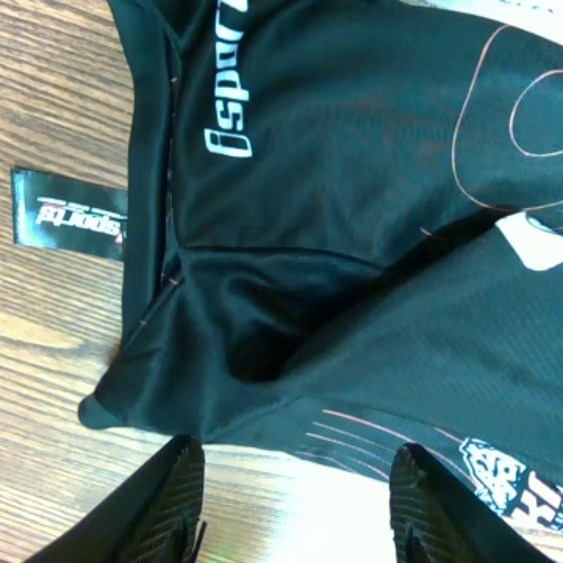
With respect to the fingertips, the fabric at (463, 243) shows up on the right side of the frame.
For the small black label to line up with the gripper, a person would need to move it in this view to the right.
